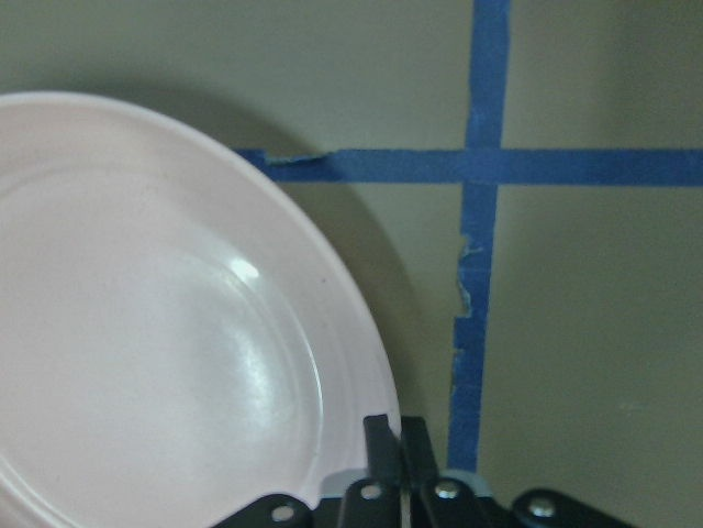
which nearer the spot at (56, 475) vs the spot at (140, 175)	the spot at (140, 175)
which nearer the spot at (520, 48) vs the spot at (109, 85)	the spot at (520, 48)
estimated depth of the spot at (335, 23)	6 in
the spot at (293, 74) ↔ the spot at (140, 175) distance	2 in
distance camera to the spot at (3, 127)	6 in
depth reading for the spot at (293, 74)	6 in
